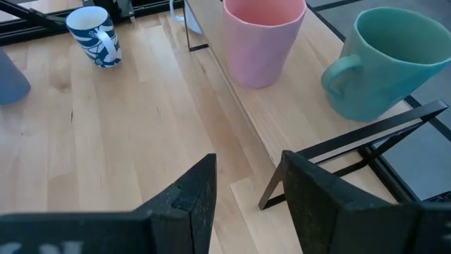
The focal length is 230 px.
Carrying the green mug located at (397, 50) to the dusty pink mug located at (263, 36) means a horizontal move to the left in the frame.
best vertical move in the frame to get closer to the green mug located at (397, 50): up
